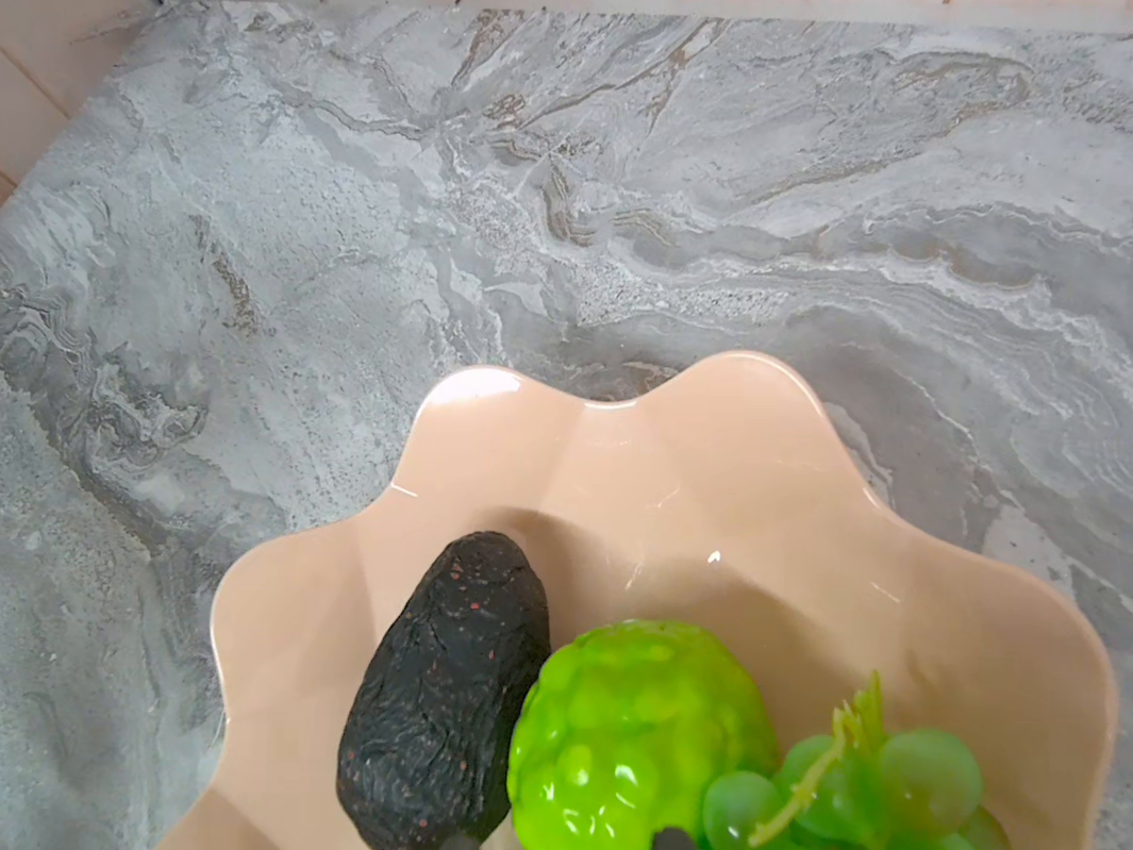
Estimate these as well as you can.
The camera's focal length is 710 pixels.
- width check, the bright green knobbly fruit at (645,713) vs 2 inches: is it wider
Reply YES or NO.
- YES.
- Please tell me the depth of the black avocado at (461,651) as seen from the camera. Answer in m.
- 0.202 metres.
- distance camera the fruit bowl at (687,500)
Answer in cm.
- 22.3 centimetres.
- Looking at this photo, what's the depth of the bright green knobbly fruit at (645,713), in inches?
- 6.5 inches.
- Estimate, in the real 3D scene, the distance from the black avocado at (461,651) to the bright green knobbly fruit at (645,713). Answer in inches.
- 2.4 inches.
